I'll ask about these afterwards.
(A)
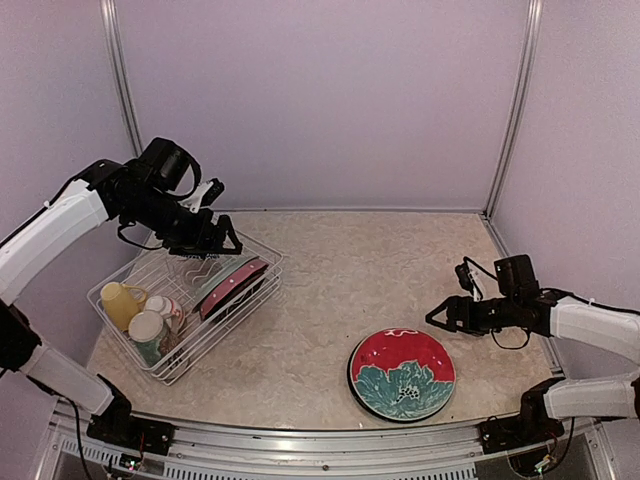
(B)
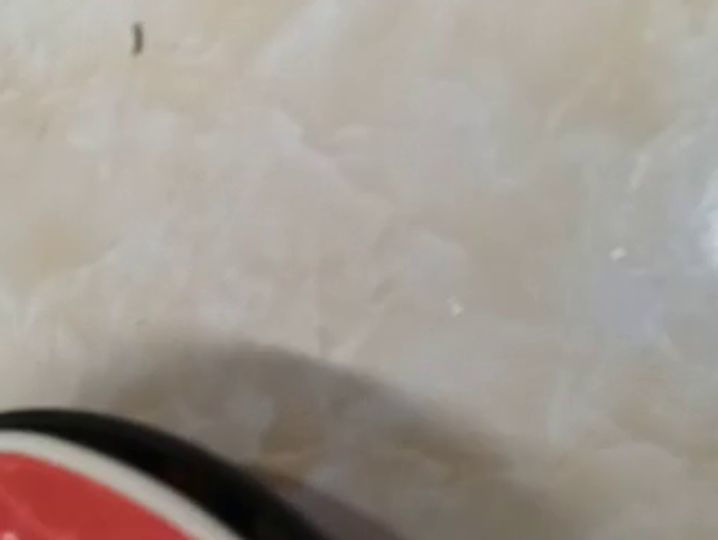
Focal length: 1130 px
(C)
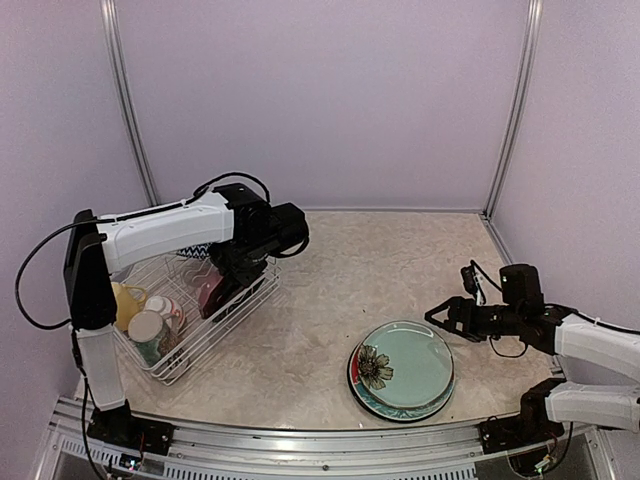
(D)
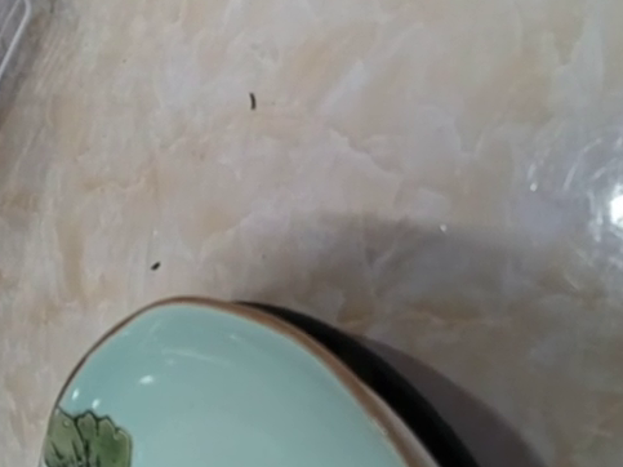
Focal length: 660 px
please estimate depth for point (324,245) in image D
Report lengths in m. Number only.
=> 0.218
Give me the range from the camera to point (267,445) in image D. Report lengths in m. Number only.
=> 0.164
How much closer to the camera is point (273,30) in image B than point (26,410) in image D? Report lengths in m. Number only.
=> 0.122
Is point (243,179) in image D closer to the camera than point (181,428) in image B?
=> No
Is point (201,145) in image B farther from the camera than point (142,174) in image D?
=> No
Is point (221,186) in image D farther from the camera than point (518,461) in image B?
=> Yes
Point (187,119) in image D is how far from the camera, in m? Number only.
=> 0.280
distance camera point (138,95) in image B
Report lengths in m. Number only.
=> 0.237
